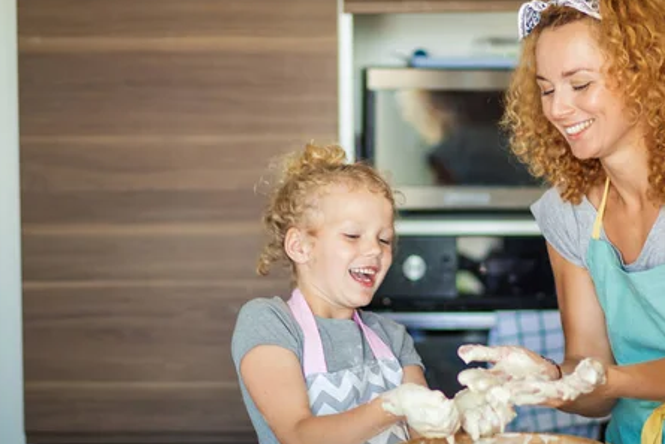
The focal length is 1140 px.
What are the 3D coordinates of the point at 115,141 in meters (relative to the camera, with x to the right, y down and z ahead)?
(-0.52, -0.19, 2.76)

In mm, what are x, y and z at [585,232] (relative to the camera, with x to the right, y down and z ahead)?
(395, 16, 1774)

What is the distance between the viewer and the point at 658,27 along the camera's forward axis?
65.0 inches

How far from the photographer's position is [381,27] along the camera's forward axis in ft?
9.86

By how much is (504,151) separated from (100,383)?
1.12 meters

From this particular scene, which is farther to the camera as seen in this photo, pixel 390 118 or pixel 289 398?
pixel 390 118

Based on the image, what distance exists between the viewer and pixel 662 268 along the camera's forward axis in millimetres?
1650

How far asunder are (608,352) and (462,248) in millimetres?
950

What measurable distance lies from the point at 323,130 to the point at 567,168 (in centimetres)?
102

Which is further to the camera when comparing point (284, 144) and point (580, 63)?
point (284, 144)

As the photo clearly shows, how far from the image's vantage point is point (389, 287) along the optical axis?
2746 millimetres

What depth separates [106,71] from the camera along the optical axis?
2754 mm

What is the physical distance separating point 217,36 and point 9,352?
0.97 meters

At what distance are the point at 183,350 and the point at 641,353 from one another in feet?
4.40

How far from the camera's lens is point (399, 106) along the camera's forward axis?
271 centimetres

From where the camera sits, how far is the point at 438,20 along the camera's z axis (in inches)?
118

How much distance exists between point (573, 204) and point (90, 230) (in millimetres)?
1369

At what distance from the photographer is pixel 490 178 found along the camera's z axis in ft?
8.94

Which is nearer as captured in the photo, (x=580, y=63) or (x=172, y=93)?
(x=580, y=63)

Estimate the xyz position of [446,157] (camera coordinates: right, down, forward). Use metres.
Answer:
(0.27, -0.15, 2.72)

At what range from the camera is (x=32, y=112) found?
9.09 feet
